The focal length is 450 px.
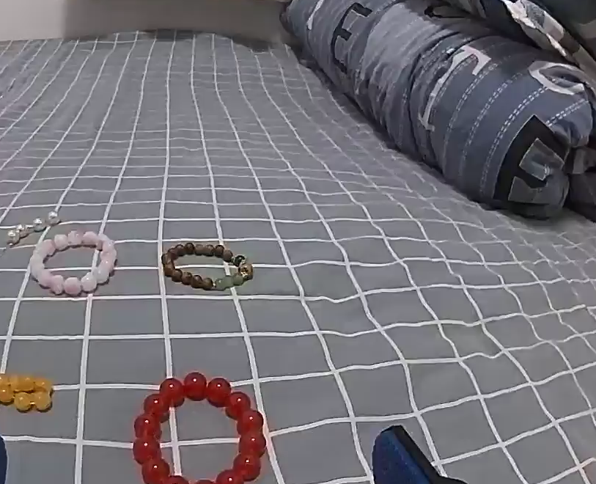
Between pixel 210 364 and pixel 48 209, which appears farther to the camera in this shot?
pixel 48 209

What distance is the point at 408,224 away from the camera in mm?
449

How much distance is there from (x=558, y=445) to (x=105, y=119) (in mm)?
705

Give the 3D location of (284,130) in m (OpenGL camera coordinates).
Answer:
(-0.017, 0.178, -0.713)

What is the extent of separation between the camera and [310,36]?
986 mm

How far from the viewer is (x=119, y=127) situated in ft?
2.043

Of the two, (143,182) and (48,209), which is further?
(143,182)

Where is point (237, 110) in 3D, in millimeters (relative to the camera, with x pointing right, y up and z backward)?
(-98, 234, -771)

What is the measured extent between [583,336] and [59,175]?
0.553 m

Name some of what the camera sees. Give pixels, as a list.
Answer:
- red bead bracelet (198, 450)
- yellow bead bracelet (1, 391)

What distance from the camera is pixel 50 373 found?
0.710 feet

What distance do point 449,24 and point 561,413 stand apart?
1.980 feet

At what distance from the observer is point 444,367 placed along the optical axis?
0.289 m

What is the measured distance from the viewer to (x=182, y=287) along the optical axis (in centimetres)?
30.7

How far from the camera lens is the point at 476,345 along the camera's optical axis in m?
0.316

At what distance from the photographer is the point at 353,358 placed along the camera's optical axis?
281mm

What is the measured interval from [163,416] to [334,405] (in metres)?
0.097

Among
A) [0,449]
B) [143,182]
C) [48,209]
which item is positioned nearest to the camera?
[0,449]
